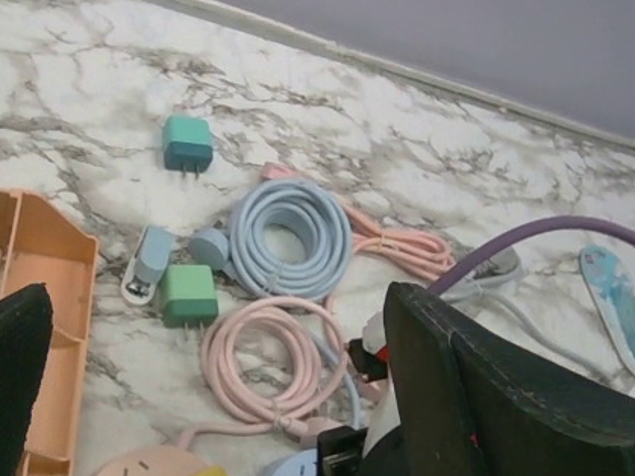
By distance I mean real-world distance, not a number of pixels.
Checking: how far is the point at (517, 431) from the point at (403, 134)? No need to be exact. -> 71 cm.
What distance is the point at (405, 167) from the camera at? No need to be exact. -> 75 cm.
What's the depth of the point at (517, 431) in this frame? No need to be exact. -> 8 cm.
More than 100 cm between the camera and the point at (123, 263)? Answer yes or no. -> No.
